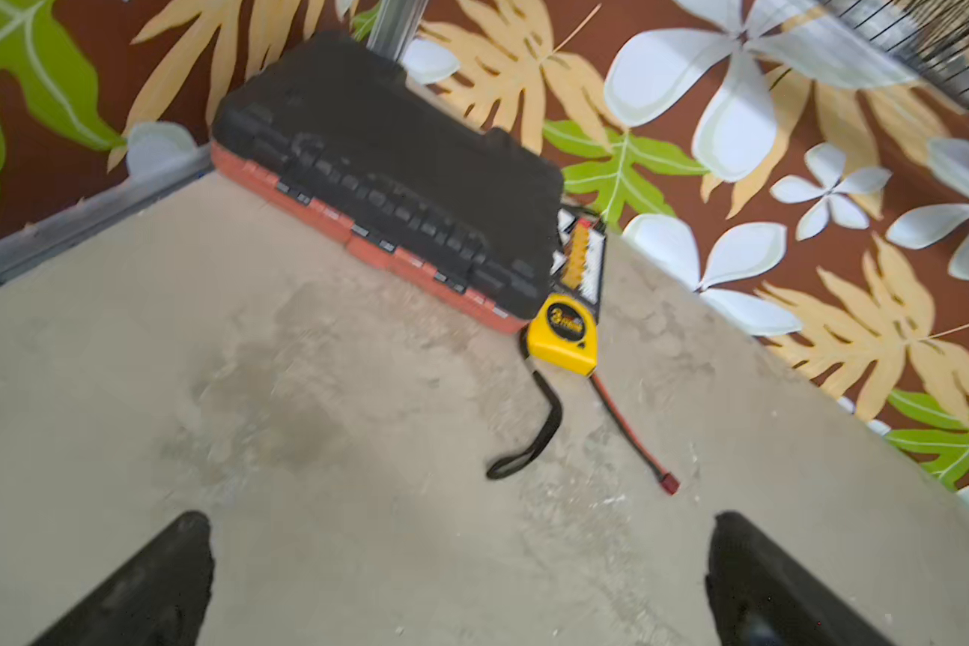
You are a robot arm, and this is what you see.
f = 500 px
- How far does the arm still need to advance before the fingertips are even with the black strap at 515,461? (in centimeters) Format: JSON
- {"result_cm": 18.1}
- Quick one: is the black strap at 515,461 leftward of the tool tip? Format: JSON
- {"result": false}
